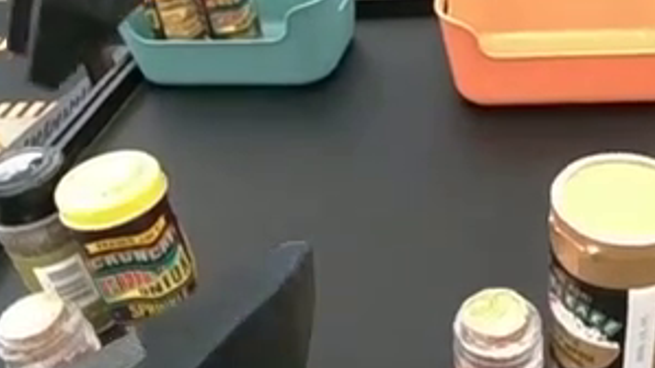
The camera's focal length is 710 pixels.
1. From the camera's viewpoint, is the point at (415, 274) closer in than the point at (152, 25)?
Yes.
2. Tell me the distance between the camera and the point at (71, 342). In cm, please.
Its depth is about 36.8 cm.
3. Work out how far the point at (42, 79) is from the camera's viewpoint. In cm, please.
Around 29.0 cm.
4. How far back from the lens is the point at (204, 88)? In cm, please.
The point at (204, 88) sits about 65.4 cm away.
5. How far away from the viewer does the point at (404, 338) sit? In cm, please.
It's roughly 38.8 cm from the lens.
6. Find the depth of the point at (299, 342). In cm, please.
Somewhere near 9.4 cm.
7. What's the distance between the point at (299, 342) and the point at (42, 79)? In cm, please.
It comes to 23.0 cm.
